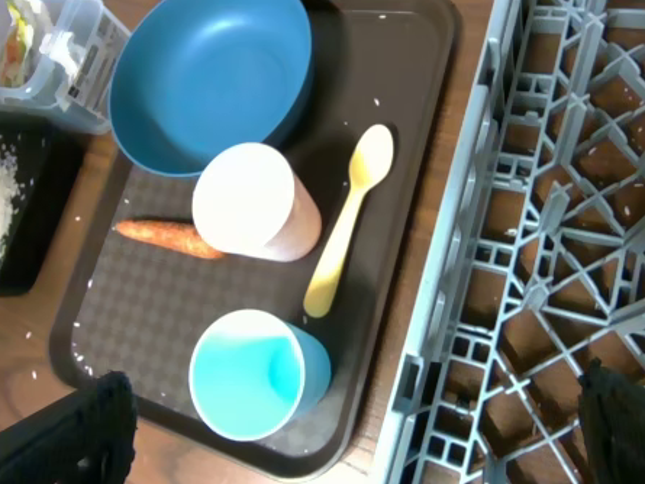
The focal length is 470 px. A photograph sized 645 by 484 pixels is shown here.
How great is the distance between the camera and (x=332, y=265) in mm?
366

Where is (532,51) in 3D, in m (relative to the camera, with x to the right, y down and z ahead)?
(0.165, -0.150, 0.357)

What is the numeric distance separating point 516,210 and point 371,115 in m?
0.145

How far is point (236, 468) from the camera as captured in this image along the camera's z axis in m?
0.364

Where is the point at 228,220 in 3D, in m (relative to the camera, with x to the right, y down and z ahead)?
(-0.063, -0.014, 0.321)

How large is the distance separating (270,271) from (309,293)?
43mm

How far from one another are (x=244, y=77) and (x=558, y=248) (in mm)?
319

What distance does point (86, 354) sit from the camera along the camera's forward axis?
437 millimetres

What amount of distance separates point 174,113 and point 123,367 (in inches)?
9.54

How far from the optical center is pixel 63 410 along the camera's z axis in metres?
0.076

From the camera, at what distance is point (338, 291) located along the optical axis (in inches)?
14.42

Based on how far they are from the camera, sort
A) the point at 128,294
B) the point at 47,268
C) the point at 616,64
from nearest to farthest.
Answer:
the point at 616,64, the point at 128,294, the point at 47,268

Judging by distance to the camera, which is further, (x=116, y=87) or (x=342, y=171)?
(x=116, y=87)

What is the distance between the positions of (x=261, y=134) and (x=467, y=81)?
0.183 m

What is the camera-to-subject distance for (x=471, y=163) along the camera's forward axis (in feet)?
0.873

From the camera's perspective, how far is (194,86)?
0.470m

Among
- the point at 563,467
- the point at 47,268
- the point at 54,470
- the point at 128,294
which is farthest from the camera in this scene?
the point at 47,268

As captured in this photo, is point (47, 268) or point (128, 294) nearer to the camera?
point (128, 294)

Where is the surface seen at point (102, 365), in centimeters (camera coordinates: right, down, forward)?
(-19.5, 11.0, 42.7)

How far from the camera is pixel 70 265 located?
1.554 feet

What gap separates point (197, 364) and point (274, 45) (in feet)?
0.988

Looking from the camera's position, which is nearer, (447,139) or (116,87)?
(447,139)

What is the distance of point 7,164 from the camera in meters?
0.537
